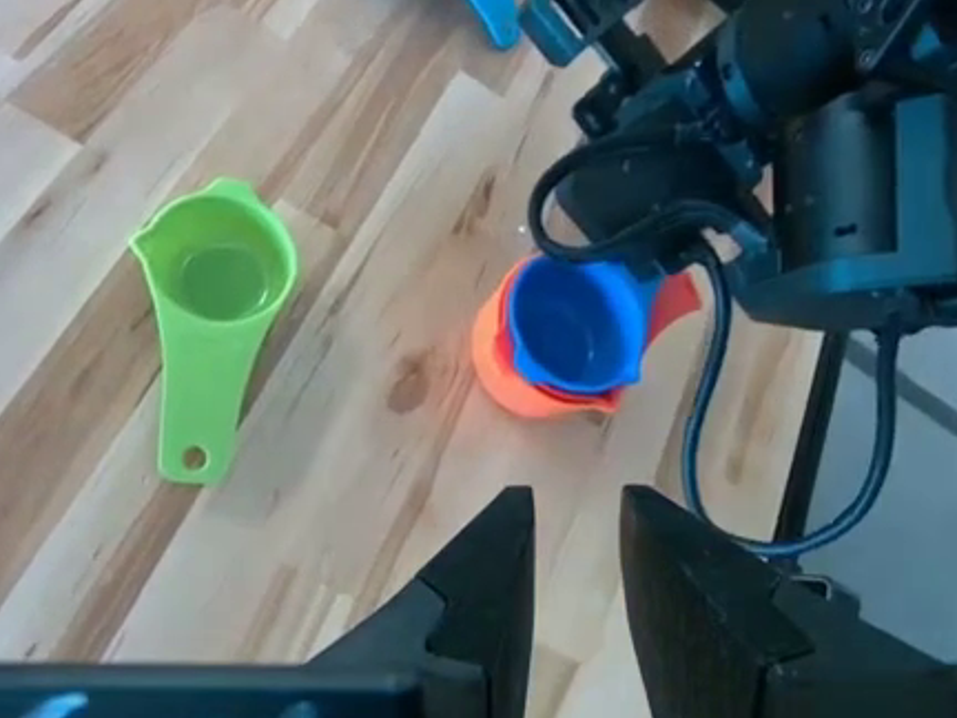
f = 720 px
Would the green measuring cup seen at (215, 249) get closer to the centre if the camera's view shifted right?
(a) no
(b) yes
(a) no
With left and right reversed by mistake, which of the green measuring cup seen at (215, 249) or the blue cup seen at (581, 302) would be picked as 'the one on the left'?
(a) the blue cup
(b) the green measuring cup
(a) the blue cup
